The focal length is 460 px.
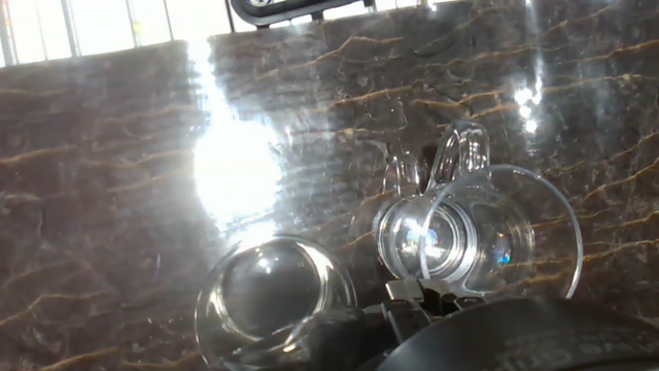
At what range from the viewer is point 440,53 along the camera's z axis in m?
0.390

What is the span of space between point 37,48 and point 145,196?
0.437 ft

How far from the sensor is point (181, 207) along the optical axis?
347 mm

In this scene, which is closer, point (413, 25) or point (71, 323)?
point (71, 323)

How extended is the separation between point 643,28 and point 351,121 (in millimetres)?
285

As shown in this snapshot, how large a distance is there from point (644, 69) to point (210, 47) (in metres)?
0.379

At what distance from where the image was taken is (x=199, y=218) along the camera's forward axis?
34.8cm

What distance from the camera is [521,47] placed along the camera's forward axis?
40.2cm

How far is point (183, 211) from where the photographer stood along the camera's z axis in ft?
1.138

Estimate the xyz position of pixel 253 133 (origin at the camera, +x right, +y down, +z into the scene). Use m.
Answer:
(-0.064, -0.043, 0.360)

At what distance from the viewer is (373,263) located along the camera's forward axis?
36.8 centimetres

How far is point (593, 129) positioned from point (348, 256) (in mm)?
243

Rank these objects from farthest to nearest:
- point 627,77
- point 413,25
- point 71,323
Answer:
1. point 627,77
2. point 413,25
3. point 71,323

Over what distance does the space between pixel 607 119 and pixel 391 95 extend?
0.641ft

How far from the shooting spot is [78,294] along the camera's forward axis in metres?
0.331

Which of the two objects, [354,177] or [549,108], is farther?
[549,108]

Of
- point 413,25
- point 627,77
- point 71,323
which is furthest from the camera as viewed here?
point 627,77

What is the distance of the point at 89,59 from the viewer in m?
0.344

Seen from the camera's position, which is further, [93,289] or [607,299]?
[607,299]

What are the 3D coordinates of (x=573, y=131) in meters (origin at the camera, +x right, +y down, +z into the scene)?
(0.205, -0.050, 0.405)

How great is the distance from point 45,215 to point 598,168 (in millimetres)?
441

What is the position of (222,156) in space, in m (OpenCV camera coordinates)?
(-0.086, -0.025, 0.354)

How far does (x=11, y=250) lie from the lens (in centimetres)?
32.5
